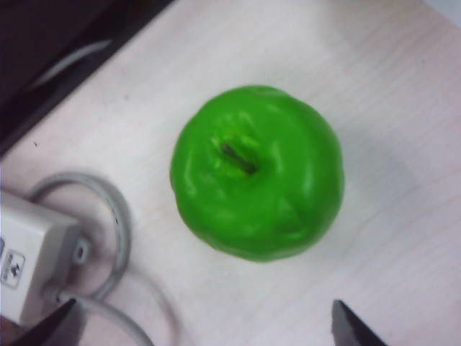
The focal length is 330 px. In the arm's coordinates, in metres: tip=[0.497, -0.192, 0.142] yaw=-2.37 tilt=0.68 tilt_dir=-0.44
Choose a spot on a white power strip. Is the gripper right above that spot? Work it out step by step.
White power strip: at (42, 241)
Where the gripper would land: (267, 260)
Gap right in the picture ≈ -0.114 m
Gap up in the picture ≈ 0.009 m
Picture right, in the arm's axes = (cos(yaw), sin(yaw)) = (cos(-2.37), sin(-2.37)) = (-0.717, -0.697)
Picture up, in the arm's axes = (-sin(yaw), cos(yaw)) = (0.697, -0.717)
Move = gap right × picture right + gap up × picture up = -0.114 × (-0.717, -0.697) + 0.009 × (0.697, -0.717) = (0.088, 0.073) m
Goal = tip + move = (0.497, -0.192) + (0.088, 0.073) = (0.585, -0.119) m
Length of the move = √(0.088² + 0.073²) = 0.114 m
Lined up (within 0.02 m)? 0.114 ≥ 0.02, so no
